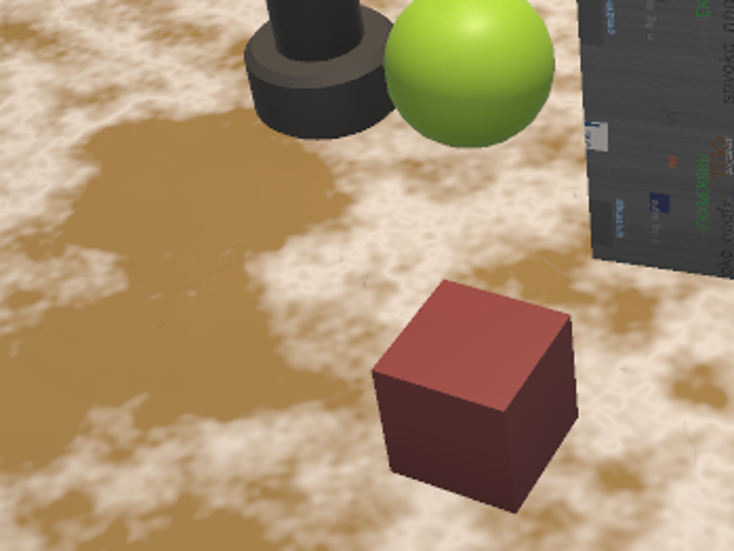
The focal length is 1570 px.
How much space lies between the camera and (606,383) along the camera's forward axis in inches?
22.61

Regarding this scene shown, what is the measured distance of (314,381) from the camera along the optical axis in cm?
59.8

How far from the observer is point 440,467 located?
0.539 meters

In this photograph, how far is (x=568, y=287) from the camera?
0.618 meters

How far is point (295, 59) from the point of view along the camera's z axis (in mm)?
707

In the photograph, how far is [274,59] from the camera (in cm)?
71.0
